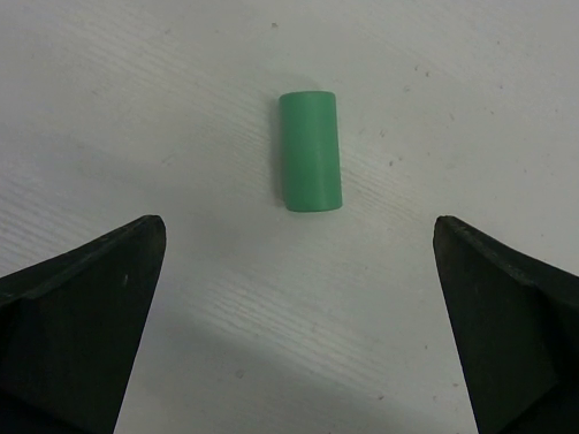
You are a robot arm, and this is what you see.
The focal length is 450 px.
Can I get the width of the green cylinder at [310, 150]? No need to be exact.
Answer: 0.03 metres
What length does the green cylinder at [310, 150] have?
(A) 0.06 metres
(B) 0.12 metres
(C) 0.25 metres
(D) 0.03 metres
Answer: A
